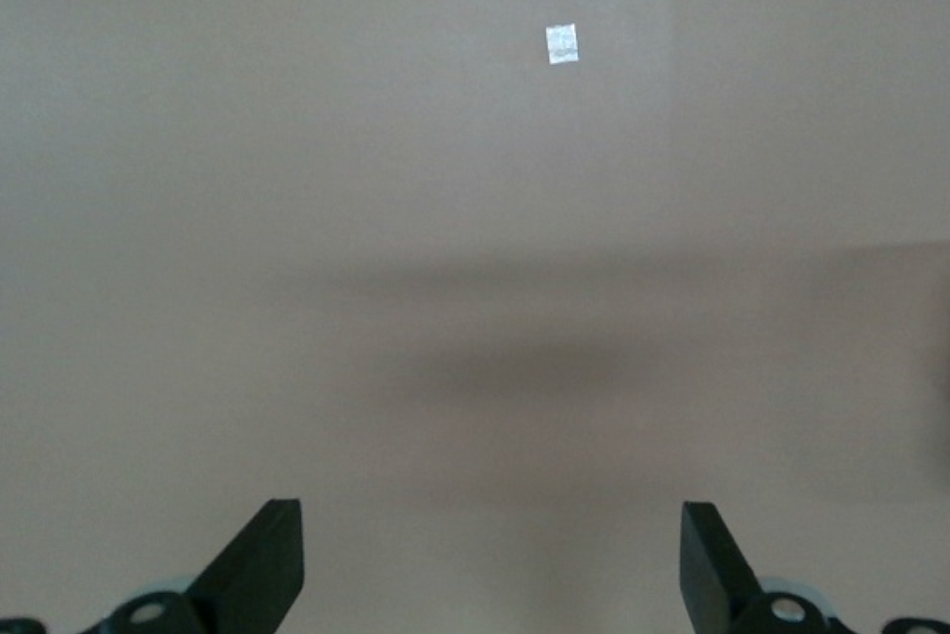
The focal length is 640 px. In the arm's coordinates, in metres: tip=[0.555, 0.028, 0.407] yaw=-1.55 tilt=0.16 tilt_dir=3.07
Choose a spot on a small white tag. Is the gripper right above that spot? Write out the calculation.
Small white tag: at (563, 42)
Going straight down, the gripper lands at: (528, 231)
Offset right in the image ≈ 0.032 m
Offset up in the image ≈ 0.157 m
Image right, in the arm's axes = (cos(yaw), sin(yaw)) = (cos(-1.55), sin(-1.55)) = (0.021, -1.000)
Image up, in the arm's axes = (-sin(yaw), cos(yaw)) = (1.000, 0.021)
Move = offset right · image right + offset up · image up = 0.032 · (0.021, -1.000) + 0.157 · (1.000, 0.021) = (0.158, -0.029) m
Goal = tip + move = (0.555, 0.028) + (0.158, -0.029) = (0.713, -0.001) m
Length of the move = √(0.158² + (-0.029)²) = 0.161 m
Lined up (within 0.02 m)? 0.161 ≥ 0.02, so no
